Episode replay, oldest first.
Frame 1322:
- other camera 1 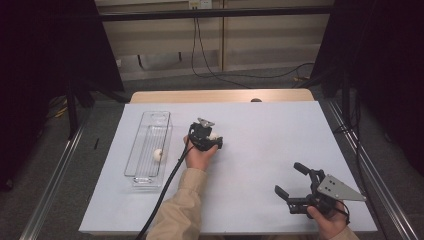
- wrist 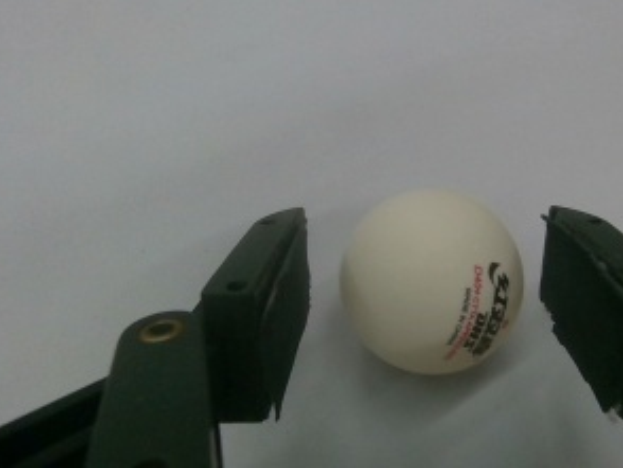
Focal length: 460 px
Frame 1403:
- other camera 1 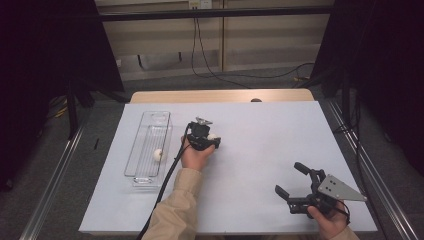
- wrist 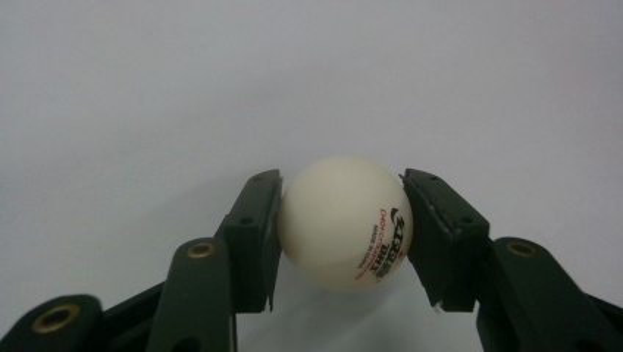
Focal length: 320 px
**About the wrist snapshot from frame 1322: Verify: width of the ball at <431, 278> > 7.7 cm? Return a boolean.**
false

